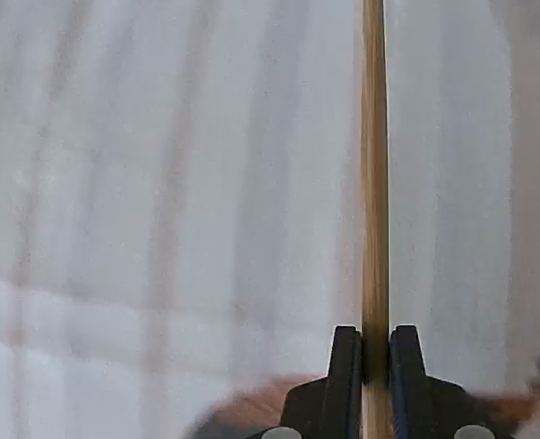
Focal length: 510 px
**Which lies at a shorter distance from the camera: the spot at pixel (298, 212) or the spot at pixel (373, 436)?**
Going with the spot at pixel (373, 436).

**Which lies at a shorter distance from the camera: the spot at pixel (81, 38) or the spot at pixel (349, 266)?**
Going with the spot at pixel (349, 266).

**Work out how far the spot at pixel (70, 1) is from the spot at pixel (81, 38). Roughly is fine.**
Straight line: 32 mm.

**what is distance of the spot at pixel (19, 358) to the camera
Roughly is fine.**
Around 224 mm.

**Camera-to-spot at pixel (17, 368) range? Roughly is fine.**
223 mm, roughly.

